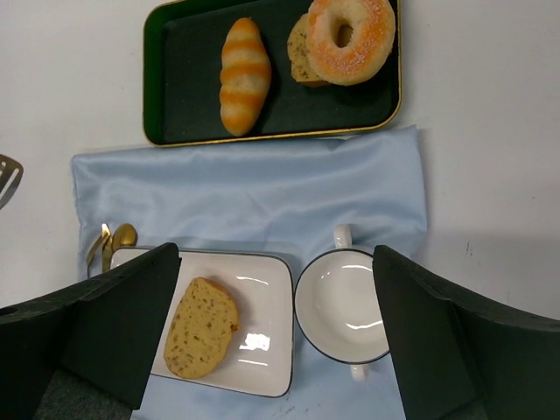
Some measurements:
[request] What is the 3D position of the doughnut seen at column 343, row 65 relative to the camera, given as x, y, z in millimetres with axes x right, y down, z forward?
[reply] 51, -130, 313
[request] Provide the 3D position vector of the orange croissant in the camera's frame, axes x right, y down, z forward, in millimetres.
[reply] -45, -143, 369
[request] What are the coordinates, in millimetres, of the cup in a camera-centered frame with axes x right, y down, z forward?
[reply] 51, 102, 353
